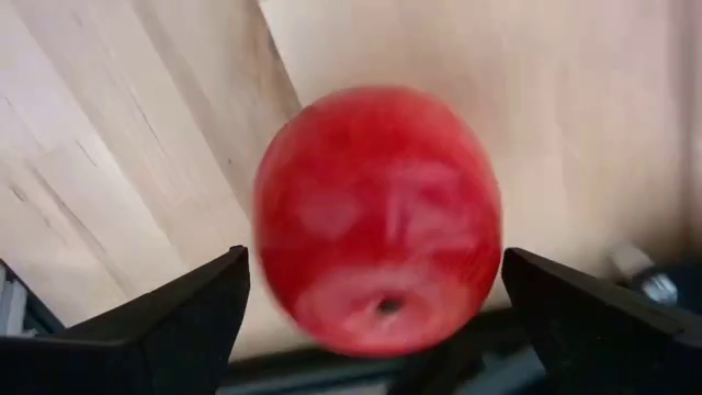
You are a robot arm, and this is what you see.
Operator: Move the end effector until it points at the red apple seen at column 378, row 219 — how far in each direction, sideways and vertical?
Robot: Approximately 4 mm to the left and 27 mm up.
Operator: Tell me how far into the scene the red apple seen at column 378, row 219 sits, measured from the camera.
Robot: It's roughly 71 mm from the lens.
